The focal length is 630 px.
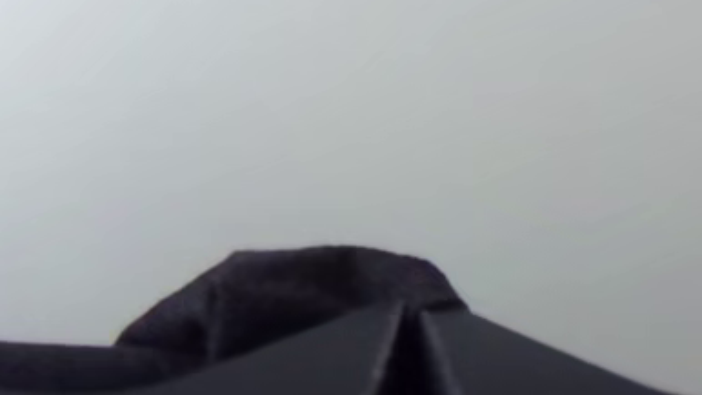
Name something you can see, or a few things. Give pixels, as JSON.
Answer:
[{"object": "shirt", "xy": [299, 293]}]

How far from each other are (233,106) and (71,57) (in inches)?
6.36

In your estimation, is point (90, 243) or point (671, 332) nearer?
point (90, 243)

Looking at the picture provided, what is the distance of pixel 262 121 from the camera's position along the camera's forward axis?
542 millimetres

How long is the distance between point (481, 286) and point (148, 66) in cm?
36.3

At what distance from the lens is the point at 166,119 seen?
0.533 metres

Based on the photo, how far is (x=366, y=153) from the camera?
552mm

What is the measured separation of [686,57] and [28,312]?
0.709 metres

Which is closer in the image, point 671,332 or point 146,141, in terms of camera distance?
point 146,141

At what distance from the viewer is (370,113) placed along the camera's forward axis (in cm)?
55.1

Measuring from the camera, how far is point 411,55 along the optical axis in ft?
1.816

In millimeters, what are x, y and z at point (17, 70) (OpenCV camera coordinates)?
(-315, -112, 517)

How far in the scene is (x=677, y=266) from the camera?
0.590 meters

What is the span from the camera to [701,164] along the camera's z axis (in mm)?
589

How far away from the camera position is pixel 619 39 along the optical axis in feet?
1.884

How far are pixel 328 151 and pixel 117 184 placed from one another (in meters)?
0.192

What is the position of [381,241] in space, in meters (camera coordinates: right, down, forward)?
(0.026, 0.039, 0.556)
